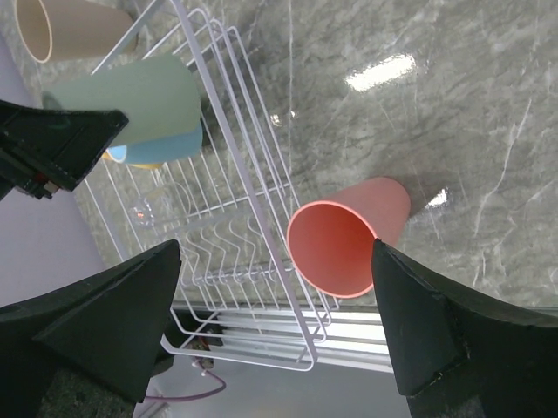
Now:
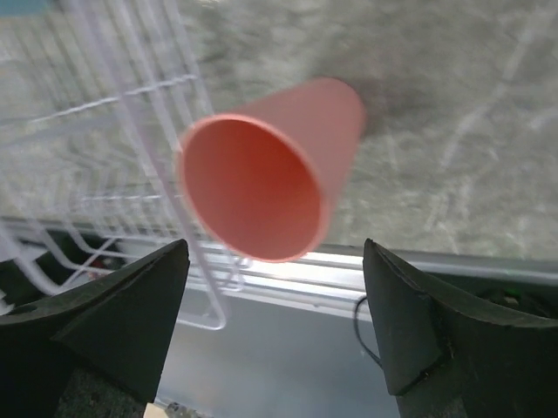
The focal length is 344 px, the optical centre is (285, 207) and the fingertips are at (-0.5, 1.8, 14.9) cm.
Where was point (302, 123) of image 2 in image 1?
[363, 203]
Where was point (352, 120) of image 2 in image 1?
[401, 203]
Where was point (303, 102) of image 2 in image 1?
[363, 192]
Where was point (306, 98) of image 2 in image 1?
[365, 190]
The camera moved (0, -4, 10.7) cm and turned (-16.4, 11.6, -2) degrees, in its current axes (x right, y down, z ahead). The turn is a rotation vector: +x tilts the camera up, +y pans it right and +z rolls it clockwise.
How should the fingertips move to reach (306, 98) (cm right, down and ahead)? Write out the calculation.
Match in image 1: (365, 190)
Lens distortion: small
Corrected for the turn = (365, 190) rotated by (16.4, -11.6, 2) degrees = (298, 90)
Shift in x = 298 − 306 = -8 px, too small to triangulate
Depth ≈ 19.3 cm
Right of the camera = (x − centre x) × depth ÷ focal length = (306 − 285) × 19.3 ÷ 344 = 1.2 cm
Down from the camera = (y − centre y) × depth ÷ focal length = (98 − 207) × 19.3 ÷ 344 = -6.1 cm
Offset = (right, down, depth) − fingertips = (1.2, -6.1, 19.3) − (-0.5, 1.8, 14.9) = (1.7, -7.9, 4.4) cm
Between the fingers? no
